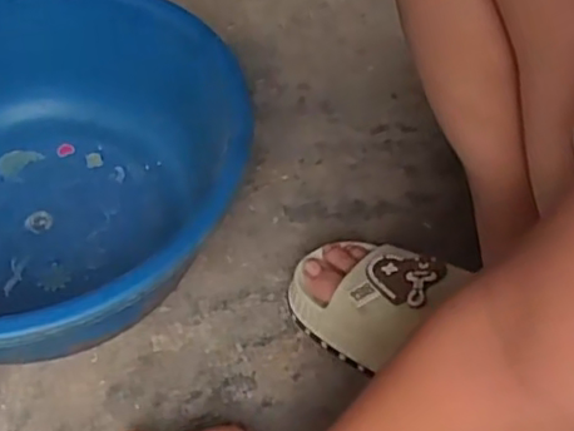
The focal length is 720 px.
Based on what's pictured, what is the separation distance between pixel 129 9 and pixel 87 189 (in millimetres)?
189

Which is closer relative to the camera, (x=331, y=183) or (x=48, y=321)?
(x=48, y=321)

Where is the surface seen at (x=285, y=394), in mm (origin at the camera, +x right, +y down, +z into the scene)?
(-4, 146, 605)

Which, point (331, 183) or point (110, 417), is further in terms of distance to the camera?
point (331, 183)

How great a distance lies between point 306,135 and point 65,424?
1.266ft

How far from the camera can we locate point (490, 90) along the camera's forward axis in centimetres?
38.4

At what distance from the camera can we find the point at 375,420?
388 millimetres

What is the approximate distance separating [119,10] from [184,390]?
0.374m

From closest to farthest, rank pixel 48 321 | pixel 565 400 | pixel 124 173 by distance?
pixel 565 400, pixel 48 321, pixel 124 173

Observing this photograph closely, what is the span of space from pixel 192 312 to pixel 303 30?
0.414 meters

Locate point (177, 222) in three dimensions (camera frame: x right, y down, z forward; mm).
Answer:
(-108, 6, 693)

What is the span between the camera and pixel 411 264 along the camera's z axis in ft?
1.945

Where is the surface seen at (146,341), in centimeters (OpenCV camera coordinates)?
(-12.5, 11.0, 62.3)

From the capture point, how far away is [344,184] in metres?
0.753

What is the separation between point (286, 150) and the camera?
0.767 metres

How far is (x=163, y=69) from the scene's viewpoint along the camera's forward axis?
0.717 meters

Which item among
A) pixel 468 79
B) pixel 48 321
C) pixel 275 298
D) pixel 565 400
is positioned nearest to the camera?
pixel 565 400

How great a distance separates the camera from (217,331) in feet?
2.088

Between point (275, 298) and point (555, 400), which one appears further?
point (275, 298)

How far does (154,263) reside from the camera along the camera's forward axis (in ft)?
1.645

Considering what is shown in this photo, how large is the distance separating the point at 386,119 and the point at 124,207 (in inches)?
11.91

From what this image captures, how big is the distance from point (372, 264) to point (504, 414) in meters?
0.271

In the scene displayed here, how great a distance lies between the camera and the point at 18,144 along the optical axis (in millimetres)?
747
